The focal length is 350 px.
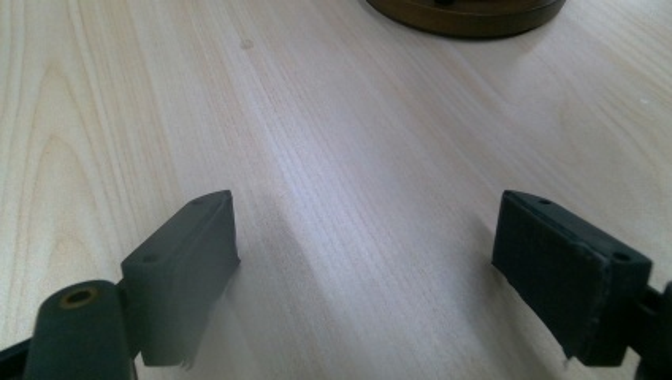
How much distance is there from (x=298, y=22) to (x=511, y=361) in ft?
0.505

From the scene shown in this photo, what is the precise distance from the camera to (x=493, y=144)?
0.124m

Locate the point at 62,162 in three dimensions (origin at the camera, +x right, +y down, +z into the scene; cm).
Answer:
(-9.7, -1.0, 12.2)

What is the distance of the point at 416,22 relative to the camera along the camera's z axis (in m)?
0.149

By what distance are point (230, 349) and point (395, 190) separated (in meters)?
0.068

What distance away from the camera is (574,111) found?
13.1cm

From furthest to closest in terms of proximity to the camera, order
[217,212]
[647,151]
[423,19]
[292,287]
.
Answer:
1. [423,19]
2. [647,151]
3. [292,287]
4. [217,212]

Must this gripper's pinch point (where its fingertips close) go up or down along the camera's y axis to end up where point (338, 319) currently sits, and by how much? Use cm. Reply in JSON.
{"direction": "down", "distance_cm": 2.9}

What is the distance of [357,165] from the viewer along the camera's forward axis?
0.394 ft

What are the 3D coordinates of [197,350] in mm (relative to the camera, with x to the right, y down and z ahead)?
(-37, 43, 91)

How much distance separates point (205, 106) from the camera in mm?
134

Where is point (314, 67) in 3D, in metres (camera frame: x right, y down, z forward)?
(-0.009, -0.051, 0.144)

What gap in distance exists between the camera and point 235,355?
0.091 metres

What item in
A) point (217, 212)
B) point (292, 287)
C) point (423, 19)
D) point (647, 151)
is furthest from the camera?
point (423, 19)

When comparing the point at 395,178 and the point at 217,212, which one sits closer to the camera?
the point at 217,212

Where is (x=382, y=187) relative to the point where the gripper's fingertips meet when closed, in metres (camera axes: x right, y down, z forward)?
(0.007, -0.007, 0.003)

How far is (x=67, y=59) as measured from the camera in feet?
0.488

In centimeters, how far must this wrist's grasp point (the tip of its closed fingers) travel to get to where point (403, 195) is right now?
1.5

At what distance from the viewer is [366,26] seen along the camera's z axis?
6.18 inches

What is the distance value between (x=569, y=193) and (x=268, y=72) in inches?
4.76

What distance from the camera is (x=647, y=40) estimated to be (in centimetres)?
15.1

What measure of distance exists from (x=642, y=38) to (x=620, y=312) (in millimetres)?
154

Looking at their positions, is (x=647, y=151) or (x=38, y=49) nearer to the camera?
(x=647, y=151)

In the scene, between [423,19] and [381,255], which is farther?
[423,19]

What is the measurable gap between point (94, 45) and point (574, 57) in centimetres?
21.0

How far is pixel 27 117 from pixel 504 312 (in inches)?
7.14

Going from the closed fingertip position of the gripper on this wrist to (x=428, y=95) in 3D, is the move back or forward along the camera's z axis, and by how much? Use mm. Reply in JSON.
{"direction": "forward", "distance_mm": 23}
